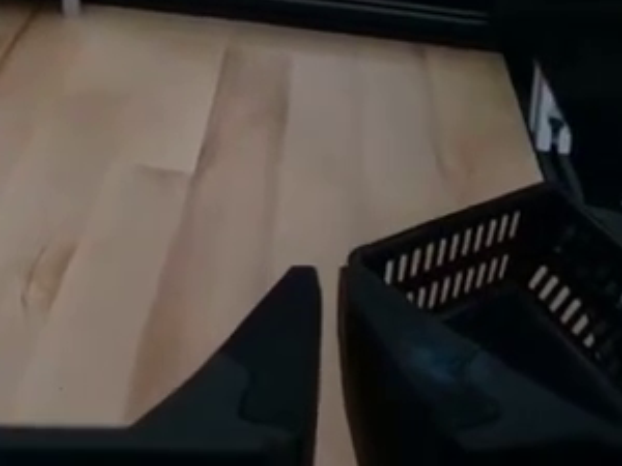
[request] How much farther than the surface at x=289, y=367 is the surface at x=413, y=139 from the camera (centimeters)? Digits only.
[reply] 33.5
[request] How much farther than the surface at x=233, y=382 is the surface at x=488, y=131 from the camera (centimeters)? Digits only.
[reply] 35.4
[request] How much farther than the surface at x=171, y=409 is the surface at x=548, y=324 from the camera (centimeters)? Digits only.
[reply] 25.7
